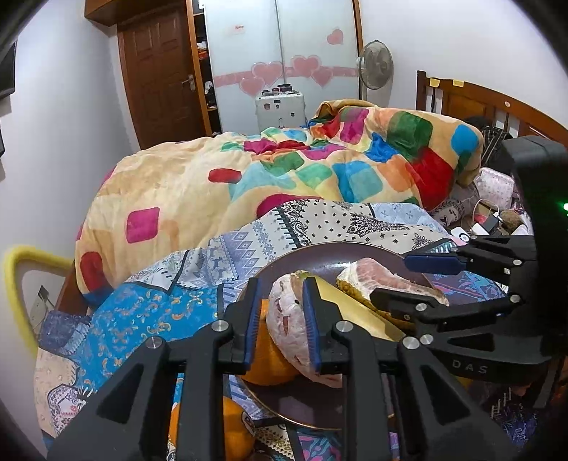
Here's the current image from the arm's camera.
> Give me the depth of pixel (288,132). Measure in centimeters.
roughly 91.7 cm
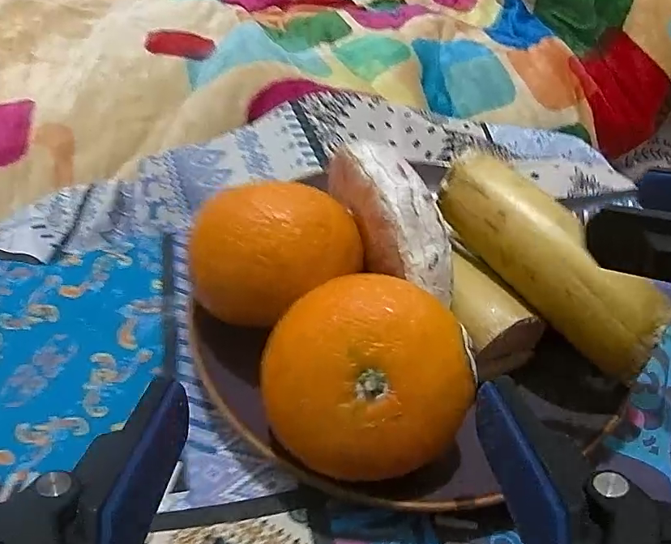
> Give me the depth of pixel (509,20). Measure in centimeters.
roughly 63.6 cm
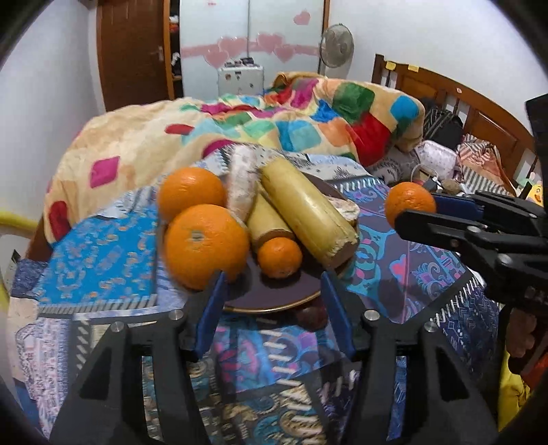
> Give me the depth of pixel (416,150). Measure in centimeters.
roughly 67.3 cm
